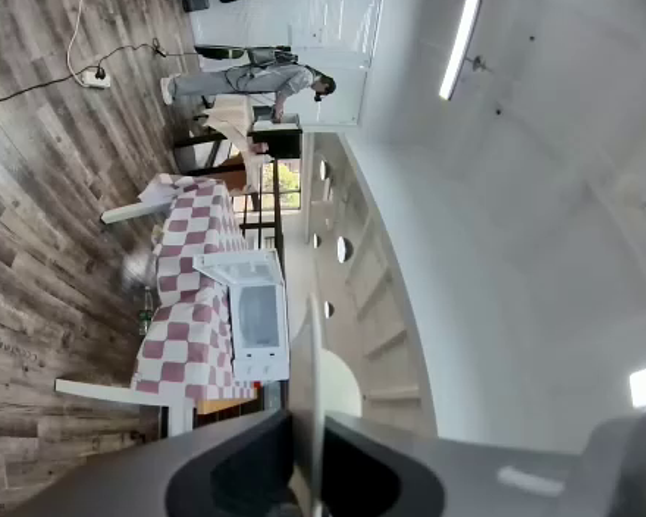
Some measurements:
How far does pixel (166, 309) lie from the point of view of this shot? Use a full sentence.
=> Measured from the camera, pixel (166, 309) is 0.68 m away.
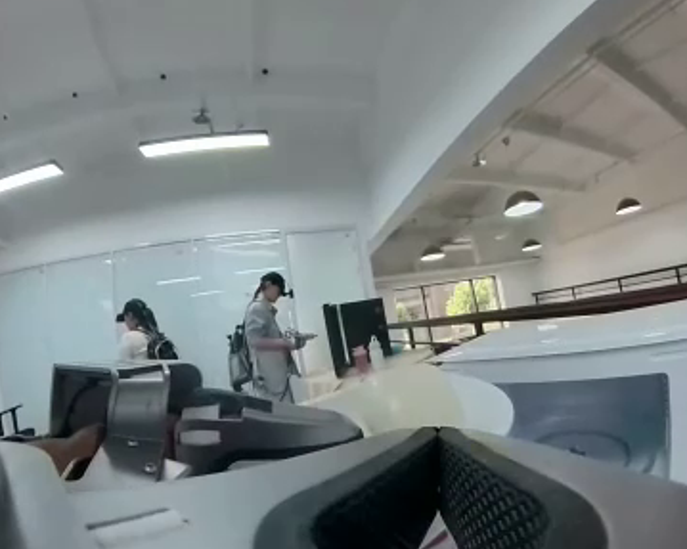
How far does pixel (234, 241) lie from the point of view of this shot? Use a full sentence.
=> Measured from the camera, pixel (234, 241) is 3.70 m away.
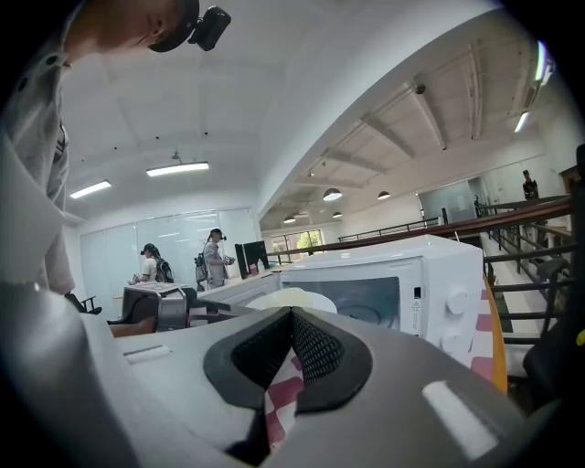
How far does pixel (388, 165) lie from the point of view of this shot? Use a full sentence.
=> Measured from the camera, pixel (388, 165) is 4.46 m away.
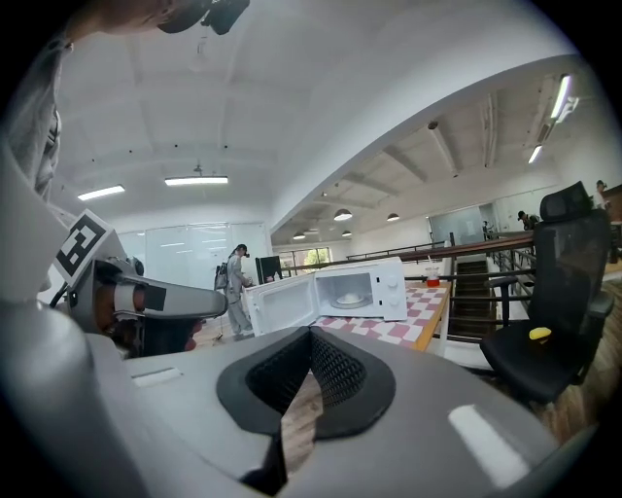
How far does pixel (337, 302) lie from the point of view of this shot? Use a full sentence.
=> Measured from the camera, pixel (337, 302) is 0.76 m away.
